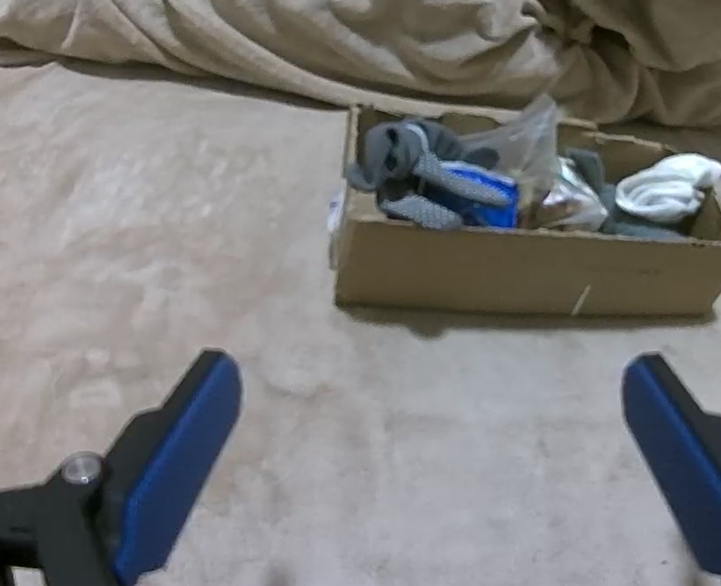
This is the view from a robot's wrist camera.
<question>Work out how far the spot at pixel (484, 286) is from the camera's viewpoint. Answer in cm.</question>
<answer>29.1cm.</answer>
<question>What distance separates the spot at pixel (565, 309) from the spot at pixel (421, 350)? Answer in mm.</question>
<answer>93mm.</answer>
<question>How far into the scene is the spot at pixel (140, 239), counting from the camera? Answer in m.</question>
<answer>0.328m.</answer>
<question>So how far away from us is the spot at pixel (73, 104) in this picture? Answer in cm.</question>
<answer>45.4cm.</answer>
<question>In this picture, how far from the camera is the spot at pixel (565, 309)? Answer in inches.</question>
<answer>12.1in.</answer>
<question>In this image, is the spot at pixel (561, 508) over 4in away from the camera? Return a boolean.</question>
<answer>True</answer>
